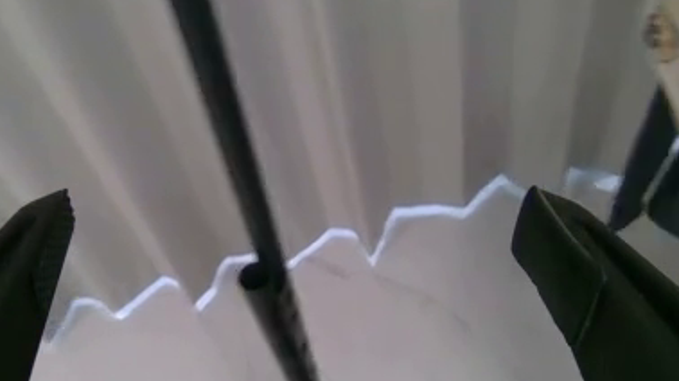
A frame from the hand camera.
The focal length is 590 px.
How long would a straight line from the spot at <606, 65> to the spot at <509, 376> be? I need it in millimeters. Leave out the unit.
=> 611
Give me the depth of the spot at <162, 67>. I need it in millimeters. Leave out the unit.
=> 975
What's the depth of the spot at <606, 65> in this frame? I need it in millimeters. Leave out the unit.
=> 1196
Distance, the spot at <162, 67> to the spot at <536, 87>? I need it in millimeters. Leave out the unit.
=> 708
